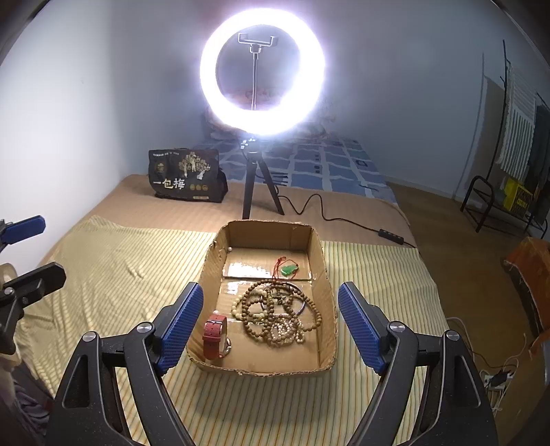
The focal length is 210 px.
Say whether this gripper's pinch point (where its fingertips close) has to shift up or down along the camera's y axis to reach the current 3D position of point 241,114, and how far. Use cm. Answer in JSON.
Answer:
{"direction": "up", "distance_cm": 26.2}

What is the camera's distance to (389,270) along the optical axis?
0.371 metres

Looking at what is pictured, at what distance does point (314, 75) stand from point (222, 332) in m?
0.395

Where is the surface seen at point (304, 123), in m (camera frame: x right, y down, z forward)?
(0.188, -0.579, 1.059)

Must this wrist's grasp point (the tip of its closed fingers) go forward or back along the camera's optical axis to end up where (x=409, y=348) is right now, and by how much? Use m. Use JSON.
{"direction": "back", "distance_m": 0.072}

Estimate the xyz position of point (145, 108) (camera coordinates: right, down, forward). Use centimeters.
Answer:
(-52.0, -50.0, 66.4)

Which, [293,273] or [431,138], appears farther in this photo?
[431,138]

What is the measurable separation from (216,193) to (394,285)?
47.4cm

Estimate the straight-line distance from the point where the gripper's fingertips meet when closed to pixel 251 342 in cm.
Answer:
17.9

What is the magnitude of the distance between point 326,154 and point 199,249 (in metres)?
0.864

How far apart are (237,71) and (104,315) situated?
1505 mm

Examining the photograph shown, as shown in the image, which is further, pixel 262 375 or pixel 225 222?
pixel 225 222

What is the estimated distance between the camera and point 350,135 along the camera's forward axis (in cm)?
146.8

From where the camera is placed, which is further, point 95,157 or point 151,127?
point 151,127

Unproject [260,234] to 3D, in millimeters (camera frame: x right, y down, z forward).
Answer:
(-20, 11, 397)

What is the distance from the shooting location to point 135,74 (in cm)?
52.8

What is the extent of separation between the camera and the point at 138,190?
0.615m

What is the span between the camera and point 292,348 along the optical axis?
0.835ft

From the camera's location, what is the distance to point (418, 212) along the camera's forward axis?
1237 mm

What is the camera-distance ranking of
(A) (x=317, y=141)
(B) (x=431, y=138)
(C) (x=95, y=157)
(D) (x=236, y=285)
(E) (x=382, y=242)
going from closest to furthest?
(D) (x=236, y=285), (E) (x=382, y=242), (C) (x=95, y=157), (A) (x=317, y=141), (B) (x=431, y=138)

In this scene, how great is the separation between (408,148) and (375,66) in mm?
719

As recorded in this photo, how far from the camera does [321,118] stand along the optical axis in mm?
1018

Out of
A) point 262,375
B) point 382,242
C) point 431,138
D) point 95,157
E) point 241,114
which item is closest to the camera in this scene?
point 262,375

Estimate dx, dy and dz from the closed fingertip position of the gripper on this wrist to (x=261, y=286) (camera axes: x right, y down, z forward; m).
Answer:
(-0.017, 0.061, 0.212)

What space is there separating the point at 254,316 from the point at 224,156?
79.0 cm

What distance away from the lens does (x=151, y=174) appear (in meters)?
0.542

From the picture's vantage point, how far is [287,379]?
0.222m
